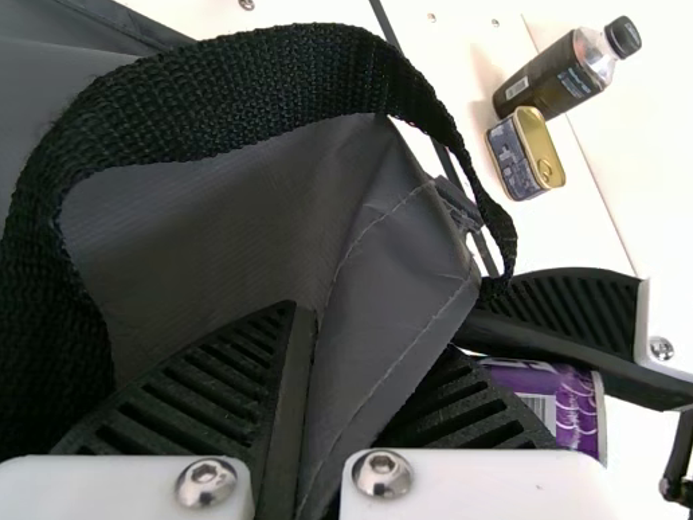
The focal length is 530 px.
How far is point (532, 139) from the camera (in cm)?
57.5
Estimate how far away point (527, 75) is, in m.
0.600
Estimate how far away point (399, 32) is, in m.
0.567
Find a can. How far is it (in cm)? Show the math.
Pixel: (521, 148)
Endpoints: (509, 116), (540, 193)
Apparent size = sqrt((540 - 509)^2 + (193 - 116)^2) = 83 px
Real size ≈ 9.2 cm
Depth = focal length * real size / apparent size = 530 * 9.2 / 83 = 58.7 cm
